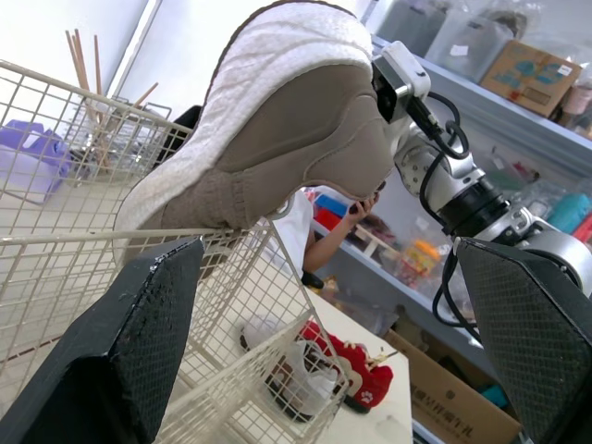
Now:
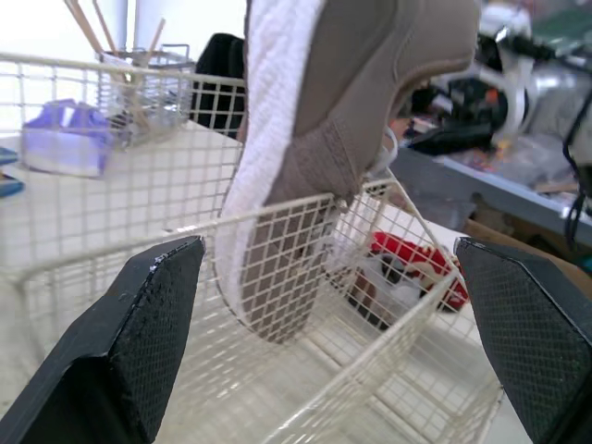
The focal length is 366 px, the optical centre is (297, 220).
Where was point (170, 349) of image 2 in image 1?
on the gripper
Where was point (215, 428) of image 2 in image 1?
out of view
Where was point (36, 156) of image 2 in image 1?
out of view
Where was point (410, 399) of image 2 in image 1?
out of view
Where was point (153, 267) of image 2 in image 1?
on the gripper
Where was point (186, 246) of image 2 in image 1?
on the gripper
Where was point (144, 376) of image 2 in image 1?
on the gripper
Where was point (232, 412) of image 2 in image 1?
out of view
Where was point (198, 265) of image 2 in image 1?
on the gripper
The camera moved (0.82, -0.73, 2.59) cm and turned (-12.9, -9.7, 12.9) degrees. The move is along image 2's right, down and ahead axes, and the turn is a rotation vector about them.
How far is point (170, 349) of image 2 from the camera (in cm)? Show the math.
In image 1: it moves with the camera, so can't triangulate
Depth ≈ 7.8 cm
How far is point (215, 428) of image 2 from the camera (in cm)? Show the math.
In image 1: out of view, so can't triangulate
Depth ≈ 25.6 cm
